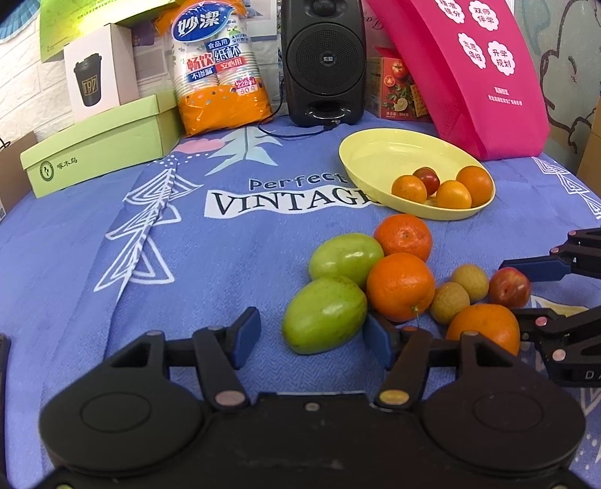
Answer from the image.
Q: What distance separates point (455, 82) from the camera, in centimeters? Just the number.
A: 28.9
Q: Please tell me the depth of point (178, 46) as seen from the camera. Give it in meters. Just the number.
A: 0.312
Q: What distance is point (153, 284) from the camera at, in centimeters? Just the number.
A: 17.6
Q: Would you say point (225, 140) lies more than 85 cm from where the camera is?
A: no
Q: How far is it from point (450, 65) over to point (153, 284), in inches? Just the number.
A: 16.6
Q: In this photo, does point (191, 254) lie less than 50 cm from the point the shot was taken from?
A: yes
